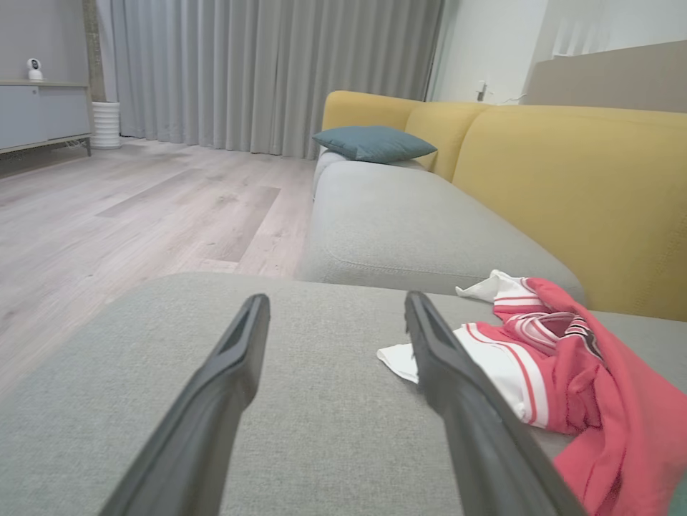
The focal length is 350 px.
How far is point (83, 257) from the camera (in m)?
1.193
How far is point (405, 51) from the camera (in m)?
3.280
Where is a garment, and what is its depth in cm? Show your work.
Position in the image: (592, 388)
Endpoints: (483, 322), (676, 486)
Size in pixels = √((676 - 483)² + (486 - 322)²) = 253 px
Physical size ≈ 20.4 cm
Depth = focal length × physical size / size in pixels = 350 × 20.4 / 253 = 28.2 cm
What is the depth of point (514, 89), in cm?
174.5
